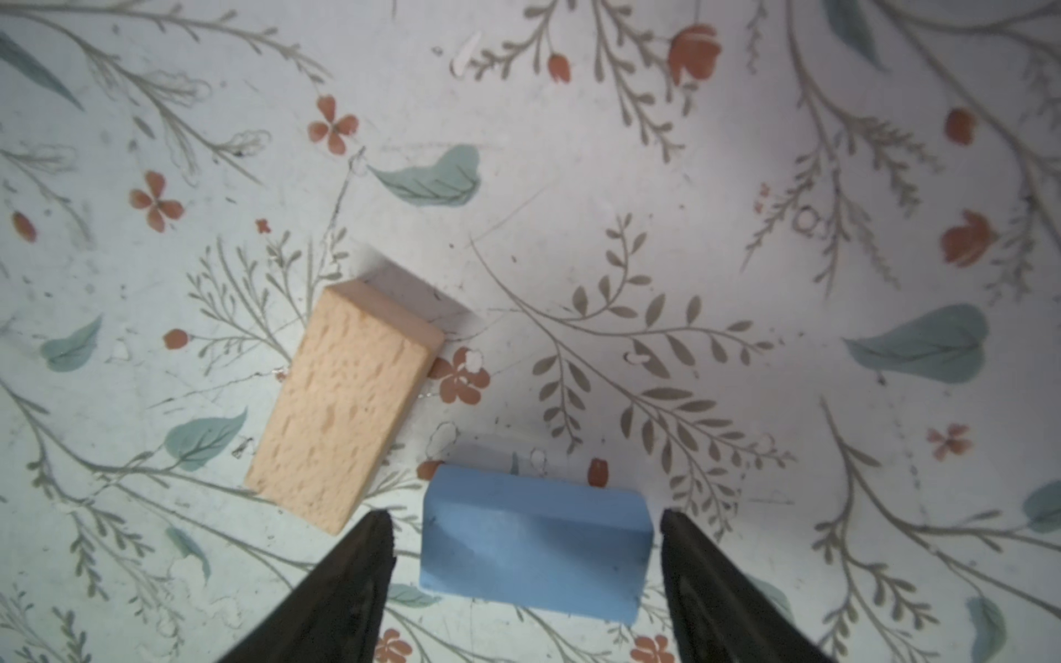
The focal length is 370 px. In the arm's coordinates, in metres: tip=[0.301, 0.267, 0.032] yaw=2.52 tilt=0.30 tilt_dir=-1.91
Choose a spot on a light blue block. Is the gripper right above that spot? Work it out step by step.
Light blue block: pixel (528, 542)
Spot straight below the gripper: (523, 528)
Error right in the image ≈ 0.002 m
Error up in the image ≈ -0.004 m
Image right, in the arm's axes = (cos(yaw), sin(yaw)) = (cos(2.52), sin(2.52)) = (-0.813, 0.582)
Image up, in the arm's axes = (-sin(yaw), cos(yaw)) = (-0.582, -0.813)
Move = error right × image right + error up × image up = 0.002 × (-0.813, 0.582) + (-0.004) × (-0.582, -0.813) = (0.001, 0.004) m
Target = tip + move = (0.301, 0.267) + (0.001, 0.004) = (0.302, 0.271) m
Length of the move = √(0.001² + 0.004²) = 0.004 m
Lined up (within 0.02 m)? 0.004 < 0.02, so yes
